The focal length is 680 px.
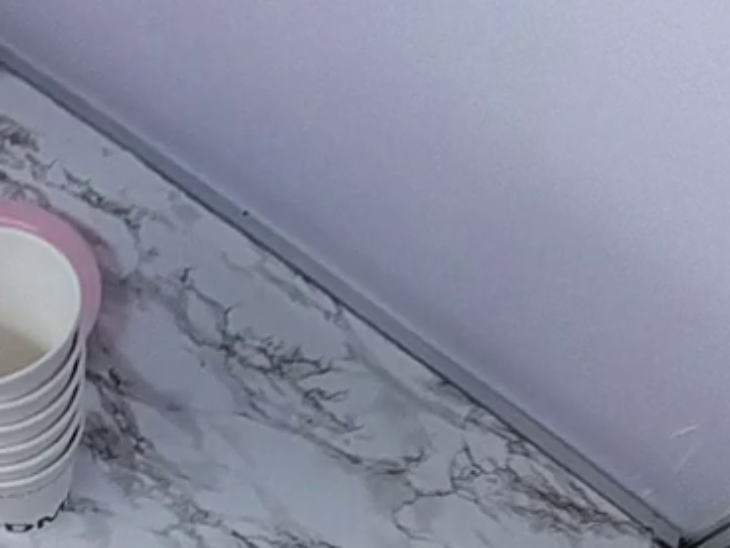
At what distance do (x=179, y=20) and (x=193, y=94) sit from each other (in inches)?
2.79

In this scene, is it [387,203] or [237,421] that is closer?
[237,421]

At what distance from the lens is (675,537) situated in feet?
1.84

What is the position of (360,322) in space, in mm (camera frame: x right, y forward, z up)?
(-4, 590, -42)

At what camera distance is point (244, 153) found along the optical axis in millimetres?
615

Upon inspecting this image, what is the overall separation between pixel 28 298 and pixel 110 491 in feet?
0.60

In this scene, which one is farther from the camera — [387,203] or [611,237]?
[387,203]

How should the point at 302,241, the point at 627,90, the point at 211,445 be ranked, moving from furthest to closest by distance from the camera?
the point at 302,241
the point at 211,445
the point at 627,90

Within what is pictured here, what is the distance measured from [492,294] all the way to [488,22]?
0.723 feet

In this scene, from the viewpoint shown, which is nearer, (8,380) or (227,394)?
(8,380)

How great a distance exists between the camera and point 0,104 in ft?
2.07

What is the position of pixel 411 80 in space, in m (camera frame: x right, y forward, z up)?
(0.035, 0.496, 0.144)

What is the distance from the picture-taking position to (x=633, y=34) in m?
0.40

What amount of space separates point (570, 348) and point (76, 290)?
397 millimetres

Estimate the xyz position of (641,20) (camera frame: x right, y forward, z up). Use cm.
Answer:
(17.4, 39.0, 16.2)

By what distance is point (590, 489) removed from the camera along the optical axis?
551 millimetres

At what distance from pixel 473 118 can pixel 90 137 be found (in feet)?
1.25

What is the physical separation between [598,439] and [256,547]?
1.041 feet

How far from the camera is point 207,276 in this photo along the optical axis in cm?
56.7

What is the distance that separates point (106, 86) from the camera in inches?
25.98

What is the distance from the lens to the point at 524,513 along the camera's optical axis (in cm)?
51.2

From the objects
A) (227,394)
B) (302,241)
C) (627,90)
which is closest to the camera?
(627,90)

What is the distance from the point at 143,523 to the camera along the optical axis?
16.07 inches
